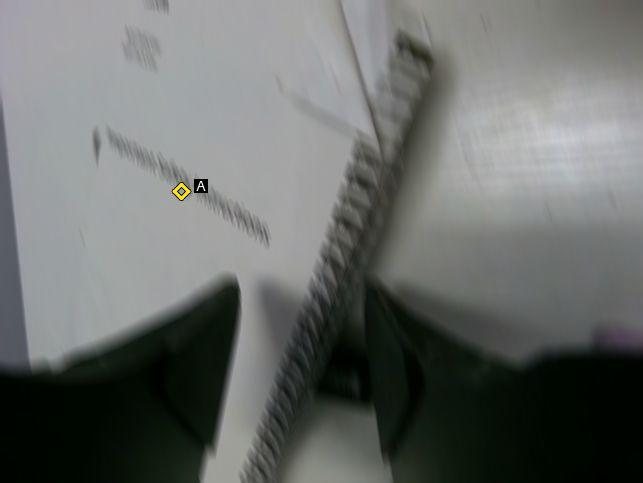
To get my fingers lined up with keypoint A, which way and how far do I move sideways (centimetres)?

6.2 centimeters left.

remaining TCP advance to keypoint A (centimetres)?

6.4 centimeters.

